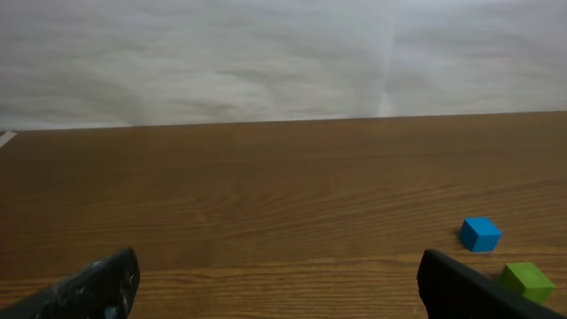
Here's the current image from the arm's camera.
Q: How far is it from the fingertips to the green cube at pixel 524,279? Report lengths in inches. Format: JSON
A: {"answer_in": 11.2}
